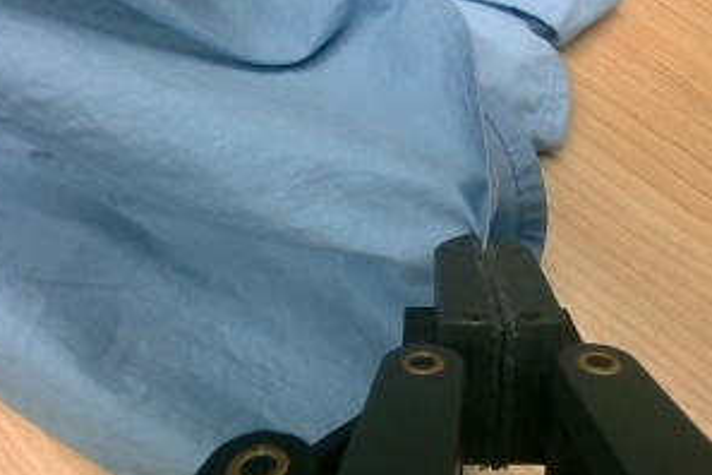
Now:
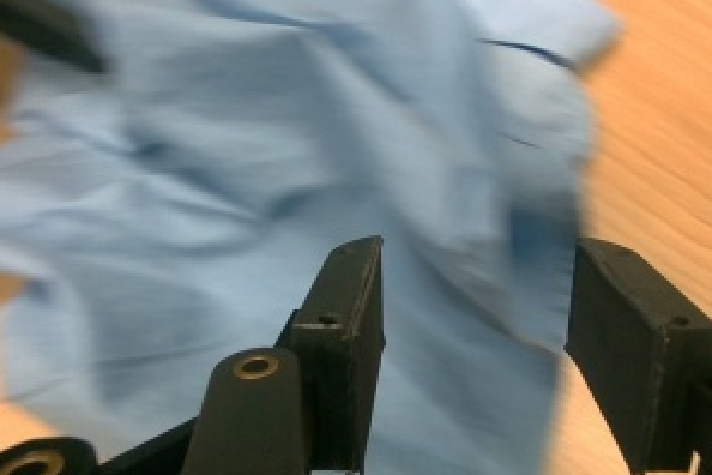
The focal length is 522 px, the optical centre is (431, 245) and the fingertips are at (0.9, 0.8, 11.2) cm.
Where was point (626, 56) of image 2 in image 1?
[623, 15]
